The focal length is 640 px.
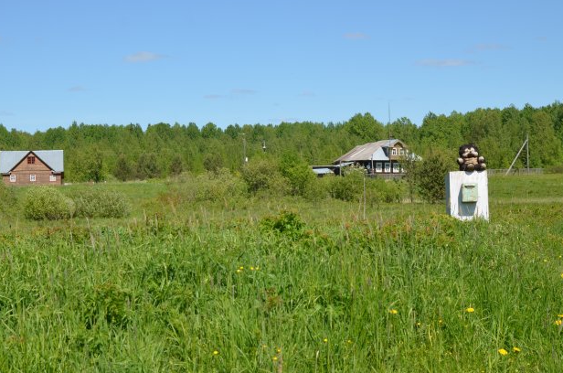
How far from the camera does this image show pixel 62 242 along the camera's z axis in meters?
7.36

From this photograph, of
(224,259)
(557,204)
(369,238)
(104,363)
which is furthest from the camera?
(557,204)

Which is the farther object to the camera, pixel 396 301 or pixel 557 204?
pixel 557 204

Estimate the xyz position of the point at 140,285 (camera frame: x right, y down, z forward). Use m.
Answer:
(-1.22, 0.86, 5.53)

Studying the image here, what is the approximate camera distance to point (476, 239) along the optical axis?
7.63m

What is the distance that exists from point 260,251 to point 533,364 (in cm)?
295

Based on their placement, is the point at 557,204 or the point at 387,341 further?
the point at 557,204

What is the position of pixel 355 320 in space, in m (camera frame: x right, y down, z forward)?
(0.56, 1.02, 4.91)

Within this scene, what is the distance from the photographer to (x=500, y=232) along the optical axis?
9.29 m

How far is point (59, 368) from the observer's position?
4.10m

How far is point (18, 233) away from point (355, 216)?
4635 mm

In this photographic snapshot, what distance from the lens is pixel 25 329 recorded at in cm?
454

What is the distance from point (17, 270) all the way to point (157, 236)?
2.11 meters

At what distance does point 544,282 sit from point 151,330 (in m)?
3.65

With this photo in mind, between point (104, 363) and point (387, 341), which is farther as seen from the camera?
point (387, 341)

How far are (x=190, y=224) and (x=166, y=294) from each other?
2.54 meters

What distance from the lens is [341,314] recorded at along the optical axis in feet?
16.4

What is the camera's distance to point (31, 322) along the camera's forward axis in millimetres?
4637

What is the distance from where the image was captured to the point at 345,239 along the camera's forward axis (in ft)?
23.9

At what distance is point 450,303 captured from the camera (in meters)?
5.19

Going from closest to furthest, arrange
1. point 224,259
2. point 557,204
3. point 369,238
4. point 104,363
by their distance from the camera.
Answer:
point 104,363
point 224,259
point 369,238
point 557,204

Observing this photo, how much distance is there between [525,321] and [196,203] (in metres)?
32.7

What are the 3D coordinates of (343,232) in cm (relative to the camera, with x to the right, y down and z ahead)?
(71, 53, 735)
